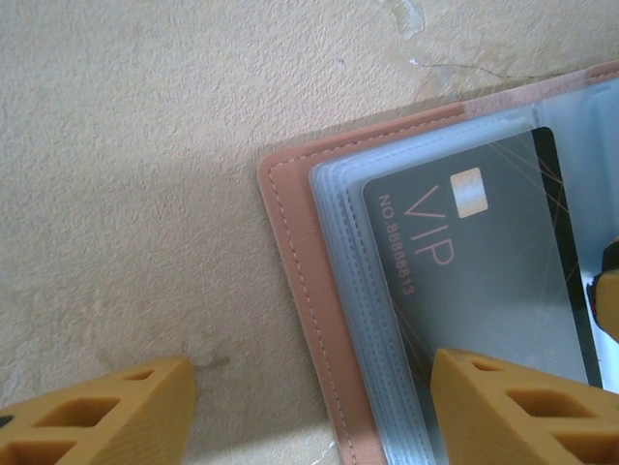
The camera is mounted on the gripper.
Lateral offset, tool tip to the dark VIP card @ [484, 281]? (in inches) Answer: right by 1.8 in
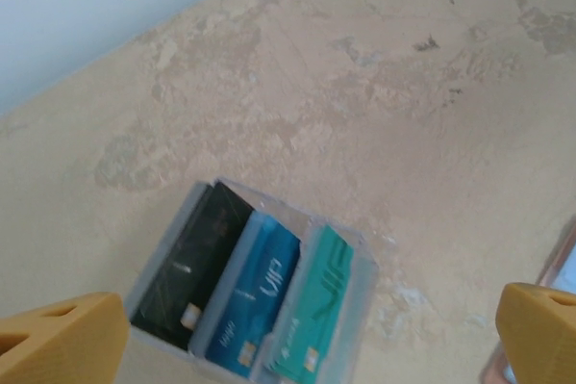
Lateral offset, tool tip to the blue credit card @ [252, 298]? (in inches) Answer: left by 1.2 in
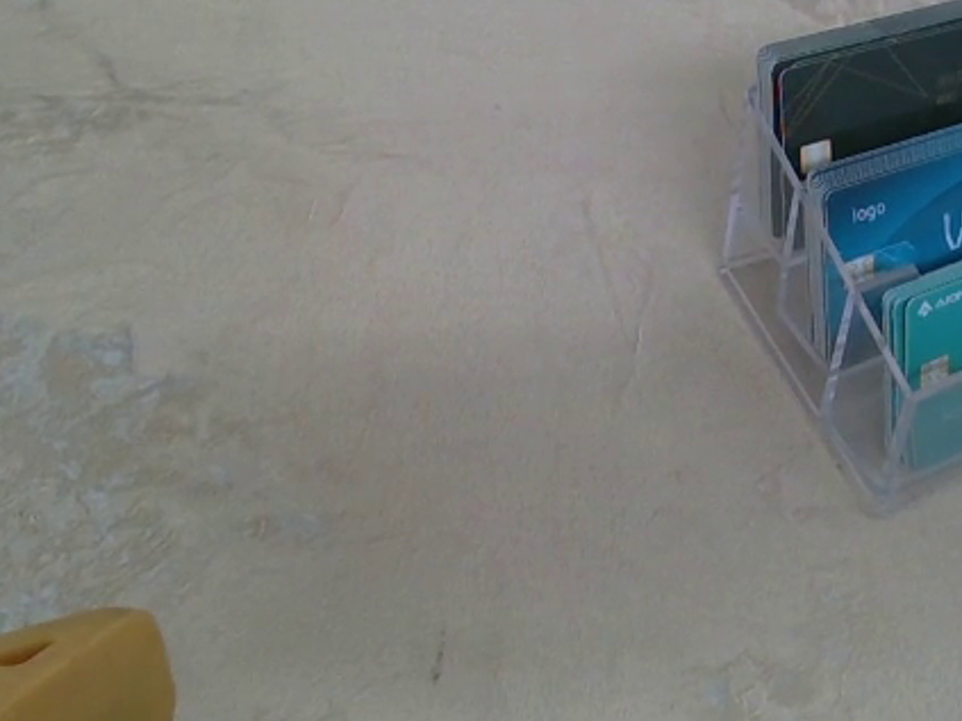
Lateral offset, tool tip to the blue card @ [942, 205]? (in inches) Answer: right by 4.1 in
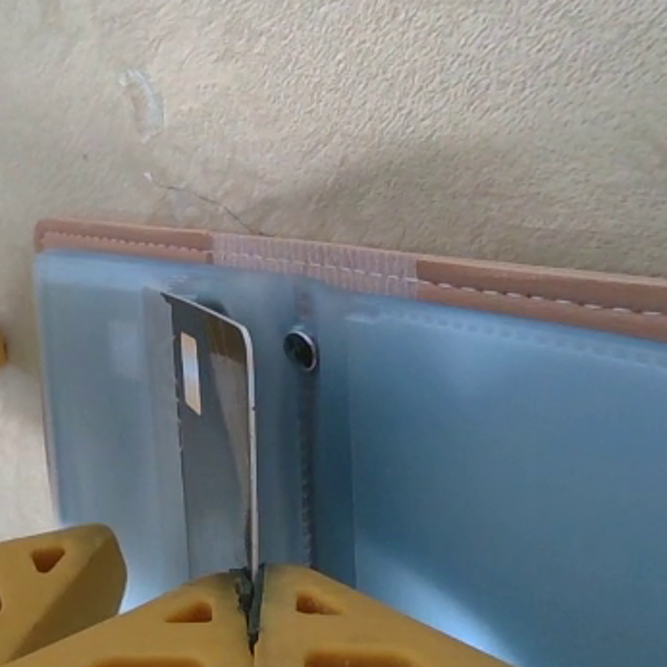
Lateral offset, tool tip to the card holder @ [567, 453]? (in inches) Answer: right by 1.4 in
